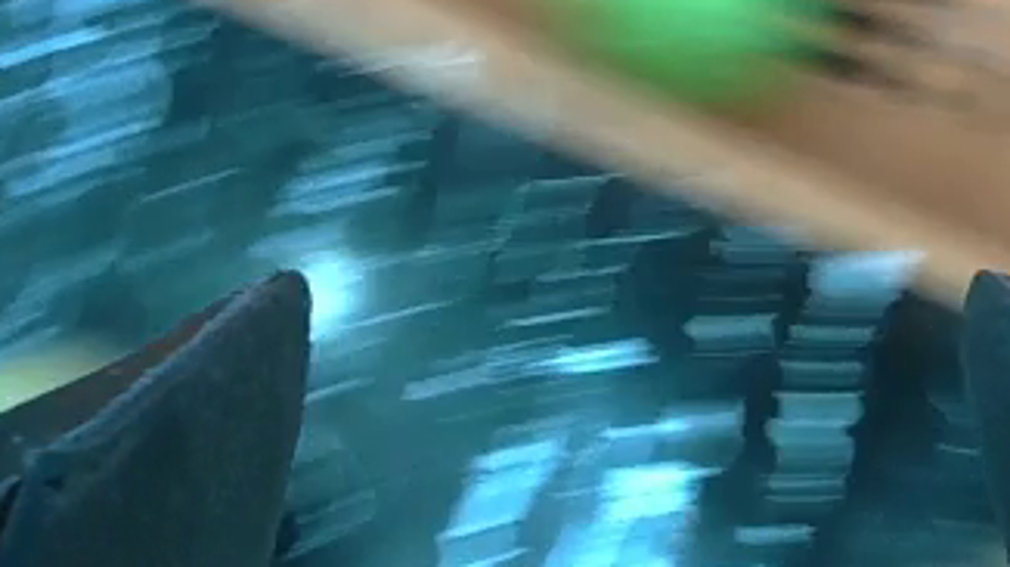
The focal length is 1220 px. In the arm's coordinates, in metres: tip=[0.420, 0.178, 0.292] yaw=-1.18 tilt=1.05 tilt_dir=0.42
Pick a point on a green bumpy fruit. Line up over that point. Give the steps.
Green bumpy fruit: pixel (701, 4)
Where the gripper would land: (693, 341)
Offset right in the picture: about 0.007 m
Offset up in the picture: about 0.096 m
Picture right, in the arm's axes = (cos(yaw), sin(yaw)) = (cos(-1.18), sin(-1.18)) = (0.381, -0.925)
Picture up, in the arm's axes = (-sin(yaw), cos(yaw)) = (0.925, 0.381)
Move = offset right * picture right + offset up * picture up = 0.007 * (0.381, -0.925) + 0.096 * (0.925, 0.381) = (0.091, 0.030) m
Target = tip + move = (0.420, 0.178) + (0.091, 0.030) = (0.511, 0.208) m
Length of the move = sqrt(0.091^2 + 0.030^2) = 0.096 m
Lined up before moving (within 0.02 m)? 0.096 >= 0.02, so no
